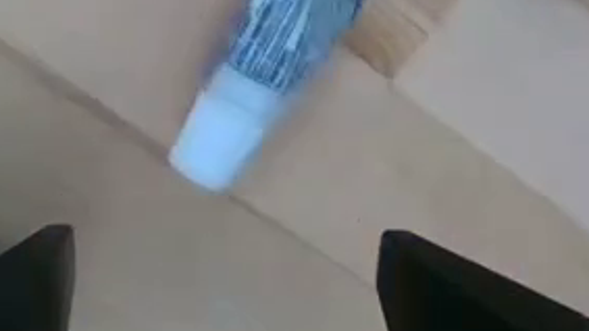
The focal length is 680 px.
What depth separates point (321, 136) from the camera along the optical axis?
171 mm

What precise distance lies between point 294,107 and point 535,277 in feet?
0.265

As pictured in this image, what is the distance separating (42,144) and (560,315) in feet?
0.390

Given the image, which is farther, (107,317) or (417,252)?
(107,317)

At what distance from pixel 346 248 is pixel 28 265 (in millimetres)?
108

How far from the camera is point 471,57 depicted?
0.173m

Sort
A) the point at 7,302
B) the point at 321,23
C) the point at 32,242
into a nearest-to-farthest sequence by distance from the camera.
the point at 7,302 < the point at 32,242 < the point at 321,23

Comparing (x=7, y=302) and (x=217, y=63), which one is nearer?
(x=7, y=302)

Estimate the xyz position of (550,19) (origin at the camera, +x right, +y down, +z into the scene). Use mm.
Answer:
(60, -35, 174)

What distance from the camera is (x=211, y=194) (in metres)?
0.170

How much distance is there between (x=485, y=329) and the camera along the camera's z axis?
82 mm

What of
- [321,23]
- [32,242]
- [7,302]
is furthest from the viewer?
[321,23]

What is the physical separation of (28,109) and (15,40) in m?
0.017

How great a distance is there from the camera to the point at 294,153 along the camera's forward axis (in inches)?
6.72

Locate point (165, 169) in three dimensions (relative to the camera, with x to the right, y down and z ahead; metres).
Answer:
(-0.032, 0.001, 0.165)

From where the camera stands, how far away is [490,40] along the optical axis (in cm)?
17.3

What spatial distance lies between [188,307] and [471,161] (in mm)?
81

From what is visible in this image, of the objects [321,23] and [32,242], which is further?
[321,23]

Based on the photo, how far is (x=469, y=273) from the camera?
0.306 feet

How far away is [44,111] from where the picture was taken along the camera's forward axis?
6.11 inches

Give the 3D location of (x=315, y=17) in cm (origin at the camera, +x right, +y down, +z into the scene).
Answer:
(0.4, -3.1, 14.3)

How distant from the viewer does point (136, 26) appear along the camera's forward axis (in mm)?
154
